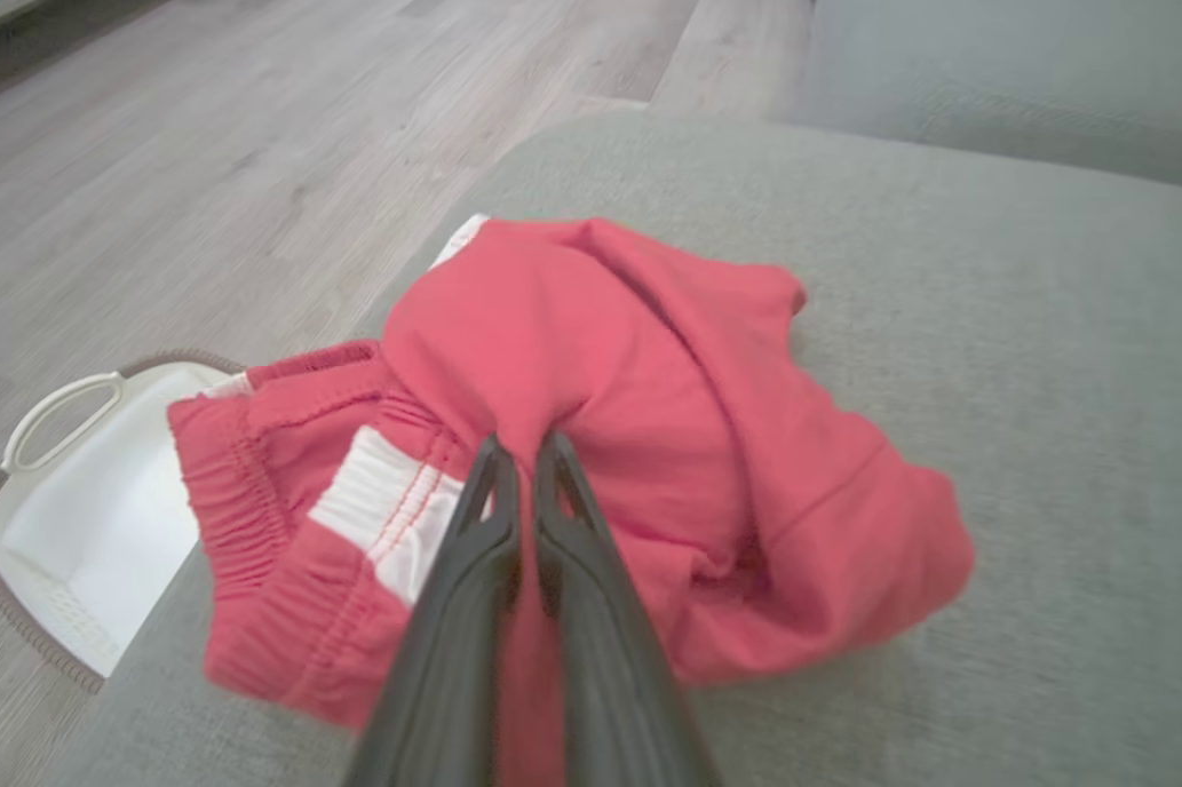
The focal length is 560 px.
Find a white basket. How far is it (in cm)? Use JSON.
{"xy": [84, 519], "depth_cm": 48.3}
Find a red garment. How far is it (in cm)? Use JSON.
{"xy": [577, 331], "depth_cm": 12.8}
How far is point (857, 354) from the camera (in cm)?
18.5
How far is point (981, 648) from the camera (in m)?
0.129
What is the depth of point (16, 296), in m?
0.821
